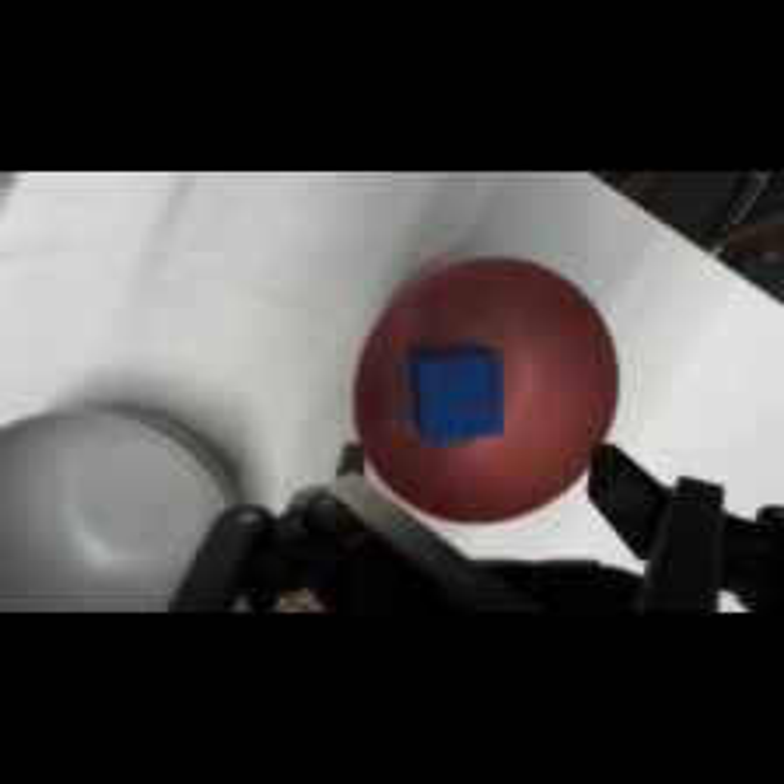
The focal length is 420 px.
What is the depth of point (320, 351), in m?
0.309
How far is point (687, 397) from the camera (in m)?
0.348
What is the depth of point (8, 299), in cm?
28.1
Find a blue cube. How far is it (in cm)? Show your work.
Pixel: (456, 397)
Edge pixels: (411, 395), (502, 395)
Size in pixels = 502 - 411 = 91 px
True size: about 6.1 cm
Distance = focal length * true size / size in pixels = 420 * 6.1 / 91 = 28.2 cm
